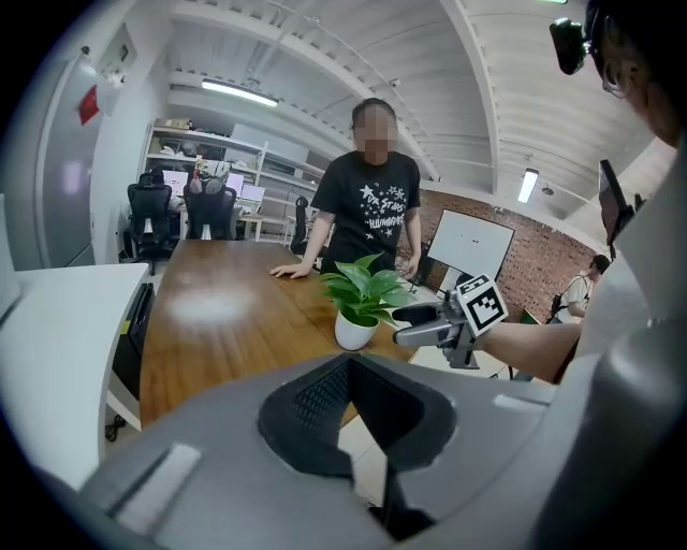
am i right that the plant @ column 362, row 291 is further from camera than the spot at column 468, row 229
Answer yes or no.
Answer: no
am i right that the spot at column 405, row 313 is further from camera than the spot at column 469, row 345
Answer yes or no.
Answer: yes
am i right that the spot at column 477, row 203 is further from camera than the spot at column 456, row 235
Answer yes or no.
Answer: yes
am i right that the spot at column 250, row 181 is further from camera than the spot at column 424, row 167
Answer yes or no.
Answer: no
